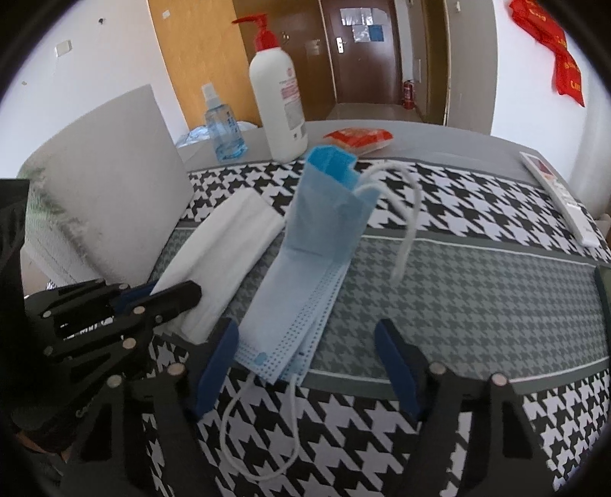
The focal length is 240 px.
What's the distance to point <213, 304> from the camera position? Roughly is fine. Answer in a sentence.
Looking through the camera, point <213, 304> is about 15 centimeters away.
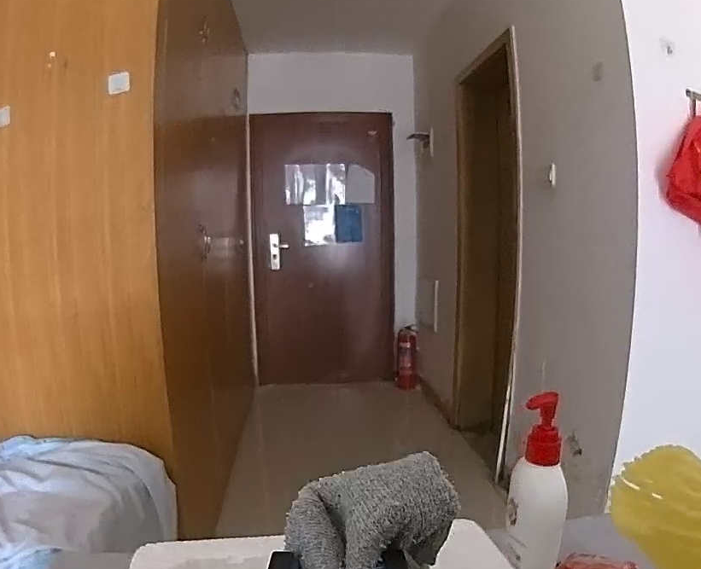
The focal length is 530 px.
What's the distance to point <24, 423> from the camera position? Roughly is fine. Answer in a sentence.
Looking through the camera, point <24, 423> is about 128 centimeters away.
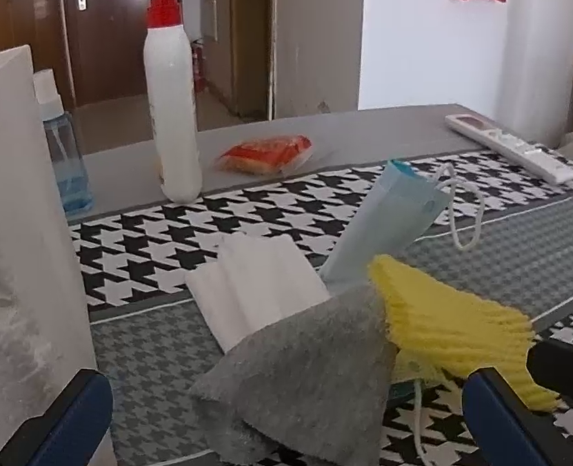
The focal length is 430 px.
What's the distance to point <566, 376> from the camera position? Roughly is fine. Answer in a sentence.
Looking through the camera, point <566, 376> is about 12 centimeters away.
